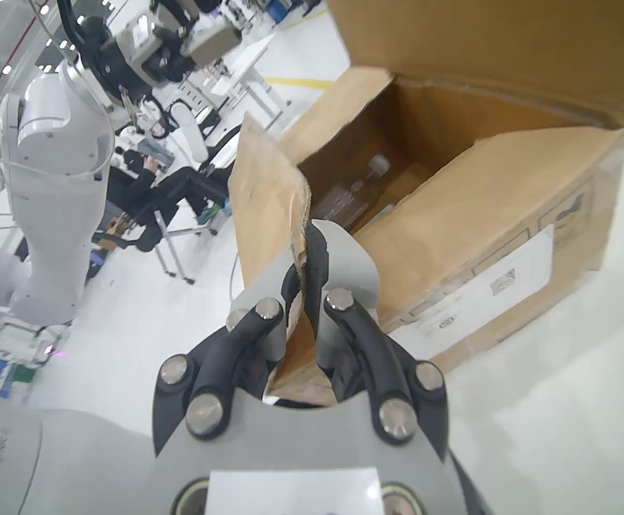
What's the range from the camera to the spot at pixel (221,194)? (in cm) I'd estimate 205.9 cm.
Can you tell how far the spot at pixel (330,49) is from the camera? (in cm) 260.6 cm or so.
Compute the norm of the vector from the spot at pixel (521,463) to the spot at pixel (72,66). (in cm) Just about 51.5 cm.
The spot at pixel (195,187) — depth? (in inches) Depth: 77.2 in.
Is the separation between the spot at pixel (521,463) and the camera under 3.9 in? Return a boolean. False
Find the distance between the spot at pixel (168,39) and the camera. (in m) 0.203 m from the camera.
